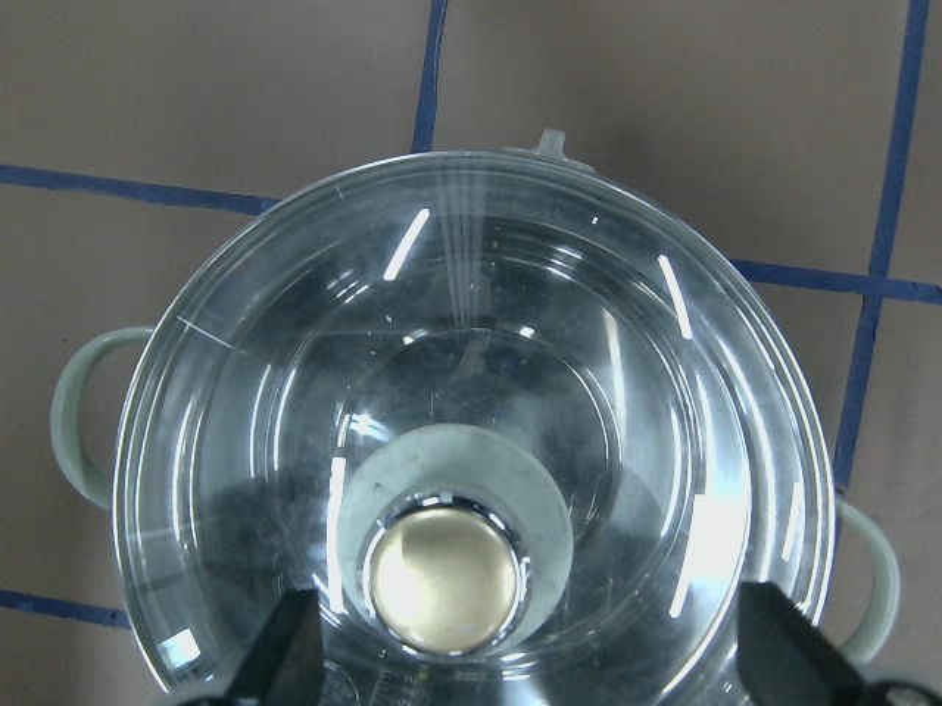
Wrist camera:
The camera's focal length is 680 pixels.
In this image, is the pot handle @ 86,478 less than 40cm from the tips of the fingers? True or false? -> true
